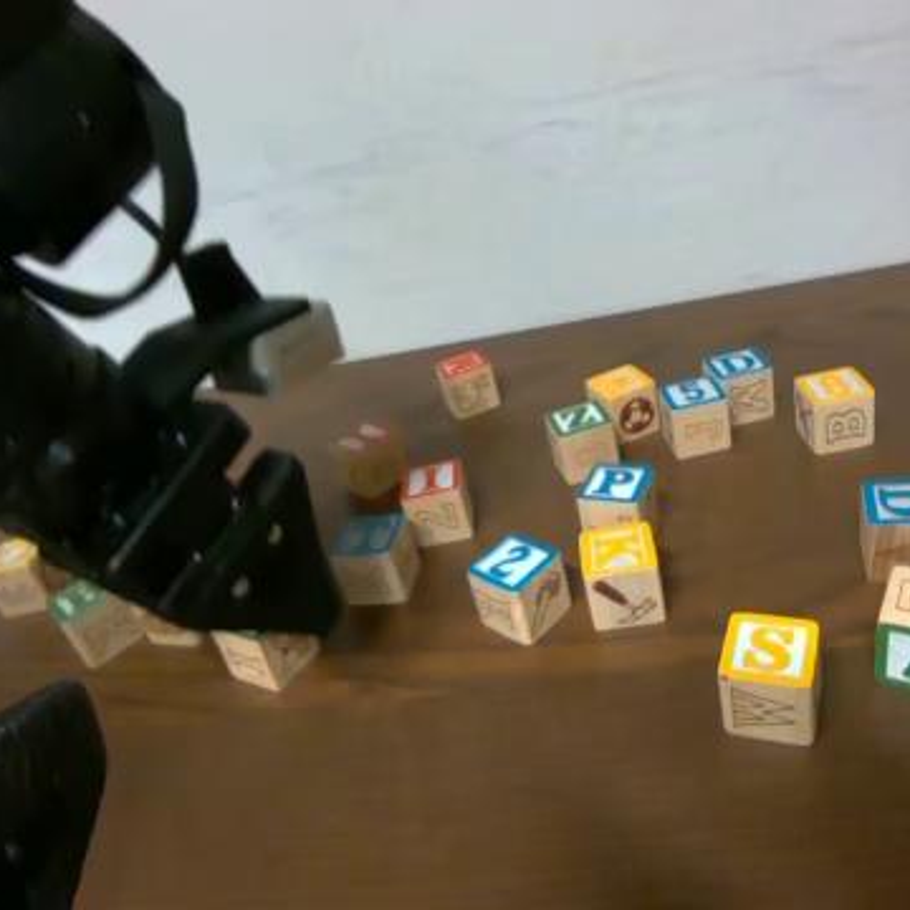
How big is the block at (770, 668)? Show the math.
True size ≈ 4.1 cm
Edge pixels: (764, 739), (775, 618)
Apparent size = √((775 − 764)² + (739 − 618)²) = 121 px
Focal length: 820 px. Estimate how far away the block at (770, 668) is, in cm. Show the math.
Distance = focal length × true size ÷ apparent size = 820 × 4.1 ÷ 121 = 27.8 cm
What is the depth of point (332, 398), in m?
0.594
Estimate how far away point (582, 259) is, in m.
0.594
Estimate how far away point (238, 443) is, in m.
0.270
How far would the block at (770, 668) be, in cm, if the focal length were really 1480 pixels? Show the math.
Distance = focal length × true size ÷ apparent size = 1480 × 4.1 ÷ 121 = 50.1 cm
